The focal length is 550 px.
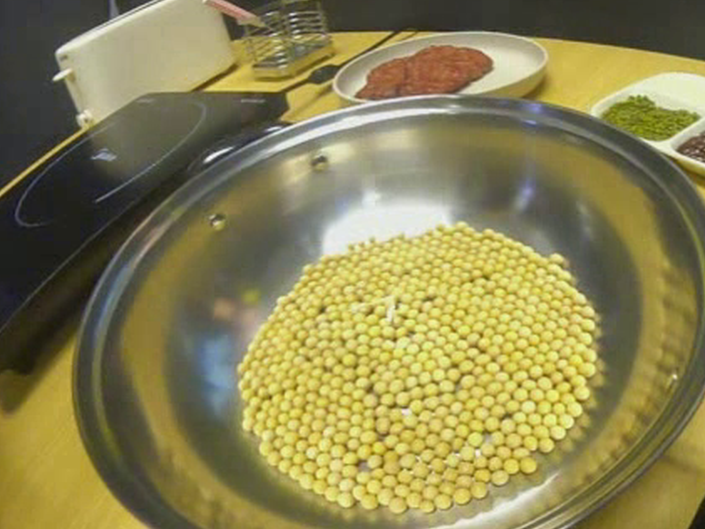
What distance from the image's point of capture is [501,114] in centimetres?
26.5

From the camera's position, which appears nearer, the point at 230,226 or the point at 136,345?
the point at 136,345

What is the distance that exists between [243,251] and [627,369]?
20.5 centimetres

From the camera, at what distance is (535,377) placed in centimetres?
20.5

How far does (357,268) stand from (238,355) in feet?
0.265

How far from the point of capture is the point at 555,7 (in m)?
0.571

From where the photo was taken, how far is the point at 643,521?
158mm

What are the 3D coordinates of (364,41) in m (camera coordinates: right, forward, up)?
(-0.007, 0.718, 0.361)

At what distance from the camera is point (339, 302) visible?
27.2 centimetres

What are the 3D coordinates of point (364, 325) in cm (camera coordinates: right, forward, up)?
(0.5, 25.6, -3.3)

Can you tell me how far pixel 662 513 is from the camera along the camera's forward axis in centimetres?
15.7

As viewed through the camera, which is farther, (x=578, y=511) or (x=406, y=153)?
(x=406, y=153)

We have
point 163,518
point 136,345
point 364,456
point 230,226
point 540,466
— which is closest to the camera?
point 163,518

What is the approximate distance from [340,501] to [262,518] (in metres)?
0.033

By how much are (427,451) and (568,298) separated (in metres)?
0.101

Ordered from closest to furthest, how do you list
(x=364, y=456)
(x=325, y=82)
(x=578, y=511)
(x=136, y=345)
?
(x=578, y=511) → (x=364, y=456) → (x=136, y=345) → (x=325, y=82)

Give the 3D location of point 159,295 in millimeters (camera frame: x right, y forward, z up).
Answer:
(-99, 261, -15)

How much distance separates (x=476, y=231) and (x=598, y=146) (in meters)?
0.083

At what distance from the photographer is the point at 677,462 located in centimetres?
17.1

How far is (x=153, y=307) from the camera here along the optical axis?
25.6 centimetres

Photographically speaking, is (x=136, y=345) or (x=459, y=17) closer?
(x=136, y=345)

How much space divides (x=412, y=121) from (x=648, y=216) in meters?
0.145

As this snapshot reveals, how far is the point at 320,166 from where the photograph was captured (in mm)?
302
